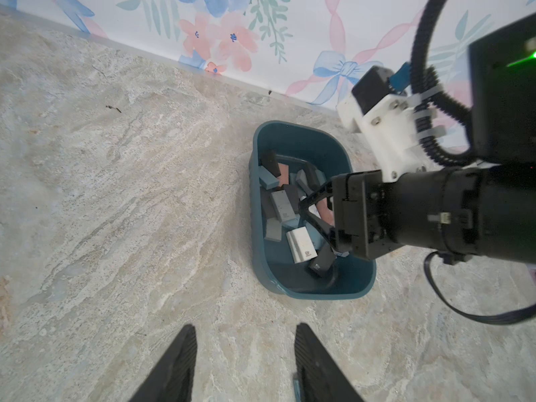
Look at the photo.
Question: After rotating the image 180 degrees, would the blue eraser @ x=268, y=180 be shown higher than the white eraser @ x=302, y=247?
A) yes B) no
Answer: B)

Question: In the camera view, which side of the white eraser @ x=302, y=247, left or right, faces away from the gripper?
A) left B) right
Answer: B)

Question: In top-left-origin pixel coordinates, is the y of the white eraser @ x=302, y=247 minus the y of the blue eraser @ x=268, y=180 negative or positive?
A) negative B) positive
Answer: B)

